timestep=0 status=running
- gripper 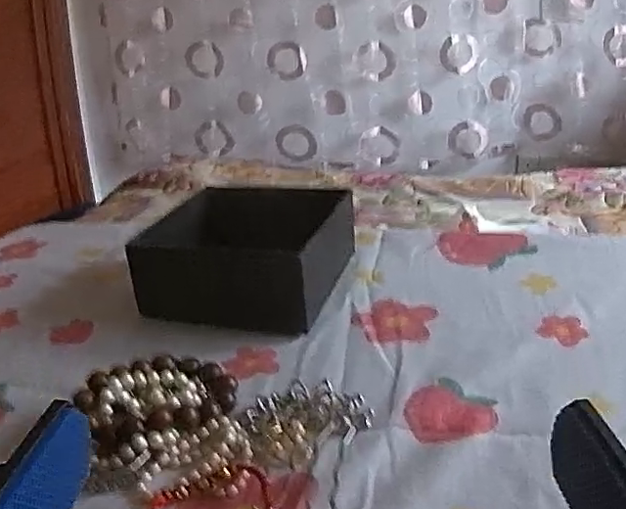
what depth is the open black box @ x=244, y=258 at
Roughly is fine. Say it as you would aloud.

Thirty-six centimetres

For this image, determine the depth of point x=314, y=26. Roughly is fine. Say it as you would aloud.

Two hundred eight centimetres

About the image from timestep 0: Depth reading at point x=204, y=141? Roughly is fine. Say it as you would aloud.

Two hundred thirty-four centimetres

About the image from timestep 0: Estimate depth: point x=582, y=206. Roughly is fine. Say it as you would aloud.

One hundred twenty-three centimetres

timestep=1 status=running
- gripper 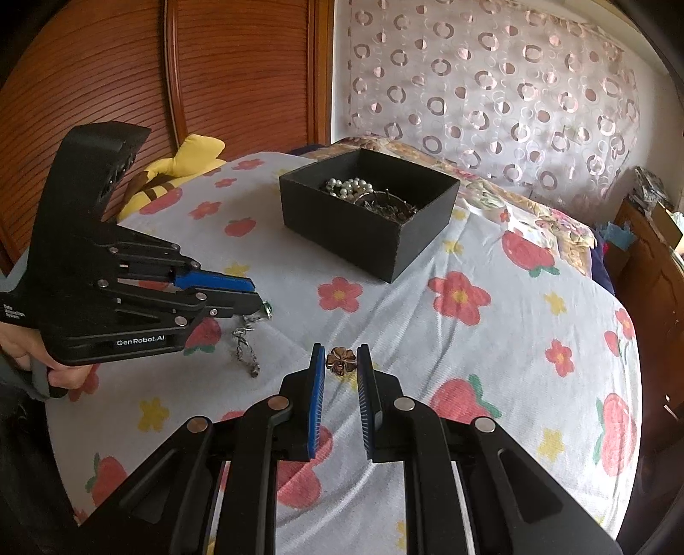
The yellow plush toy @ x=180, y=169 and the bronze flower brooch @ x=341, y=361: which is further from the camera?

The yellow plush toy

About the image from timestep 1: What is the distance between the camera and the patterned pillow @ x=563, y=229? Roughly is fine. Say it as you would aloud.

Seventy-nine centimetres

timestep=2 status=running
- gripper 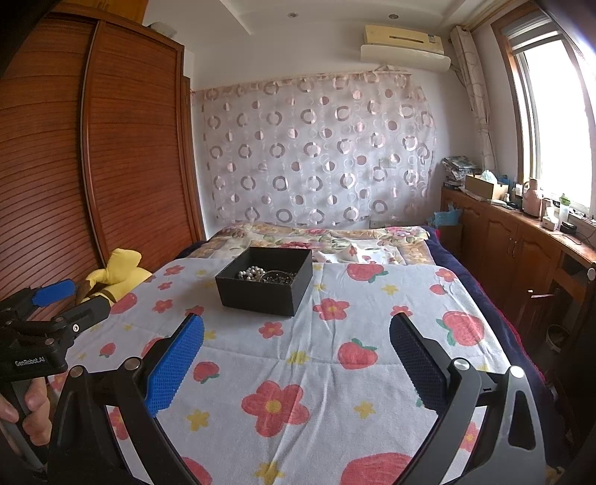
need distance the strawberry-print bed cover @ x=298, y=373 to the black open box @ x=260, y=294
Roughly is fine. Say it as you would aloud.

Thirteen centimetres

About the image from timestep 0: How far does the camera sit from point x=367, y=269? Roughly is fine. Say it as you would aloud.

Forty-six centimetres

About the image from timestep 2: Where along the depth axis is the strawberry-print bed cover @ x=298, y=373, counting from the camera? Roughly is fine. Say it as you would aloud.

Twenty-three centimetres

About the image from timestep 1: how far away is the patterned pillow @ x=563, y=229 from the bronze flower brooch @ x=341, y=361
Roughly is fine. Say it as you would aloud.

One hundred eighteen centimetres

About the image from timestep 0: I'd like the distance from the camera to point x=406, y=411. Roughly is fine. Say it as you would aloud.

Thirty centimetres

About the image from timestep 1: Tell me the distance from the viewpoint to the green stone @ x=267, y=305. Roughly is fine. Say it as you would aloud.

Nineteen centimetres

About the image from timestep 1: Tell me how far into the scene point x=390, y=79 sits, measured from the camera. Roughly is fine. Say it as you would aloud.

One hundred fifty centimetres

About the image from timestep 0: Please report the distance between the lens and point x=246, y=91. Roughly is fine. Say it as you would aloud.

Two hundred twenty-three centimetres

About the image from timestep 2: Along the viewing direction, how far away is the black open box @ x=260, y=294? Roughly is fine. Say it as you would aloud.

Thirty-three centimetres

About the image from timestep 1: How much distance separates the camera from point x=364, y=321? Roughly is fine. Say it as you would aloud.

Eighteen centimetres

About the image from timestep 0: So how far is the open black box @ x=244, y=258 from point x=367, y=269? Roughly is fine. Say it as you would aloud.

Twelve centimetres

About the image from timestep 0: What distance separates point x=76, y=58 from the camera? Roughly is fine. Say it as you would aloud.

Two hundred twenty-eight centimetres

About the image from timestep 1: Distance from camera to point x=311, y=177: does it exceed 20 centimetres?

Yes

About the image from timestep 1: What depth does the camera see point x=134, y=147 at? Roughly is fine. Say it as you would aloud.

Ten centimetres

